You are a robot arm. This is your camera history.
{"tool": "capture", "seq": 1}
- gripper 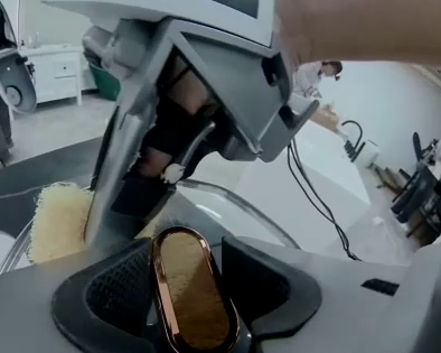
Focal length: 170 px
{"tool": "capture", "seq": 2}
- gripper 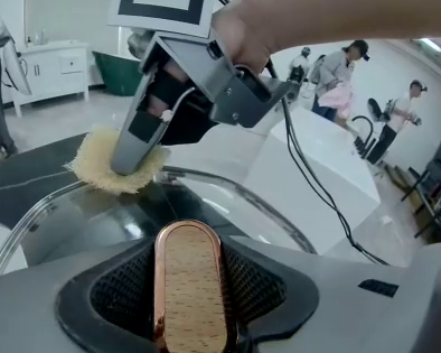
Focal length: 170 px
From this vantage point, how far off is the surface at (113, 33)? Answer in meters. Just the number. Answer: 1.83
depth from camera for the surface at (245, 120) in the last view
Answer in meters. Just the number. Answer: 0.15
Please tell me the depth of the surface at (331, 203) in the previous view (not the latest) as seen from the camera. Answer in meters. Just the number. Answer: 0.95
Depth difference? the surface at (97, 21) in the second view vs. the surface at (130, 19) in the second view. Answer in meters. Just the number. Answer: 1.42
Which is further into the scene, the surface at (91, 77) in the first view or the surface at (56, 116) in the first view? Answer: surface at (91, 77) in the first view
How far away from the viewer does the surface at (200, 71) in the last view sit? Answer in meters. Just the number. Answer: 0.10
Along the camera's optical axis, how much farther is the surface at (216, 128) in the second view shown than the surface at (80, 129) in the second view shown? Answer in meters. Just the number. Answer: 0.85
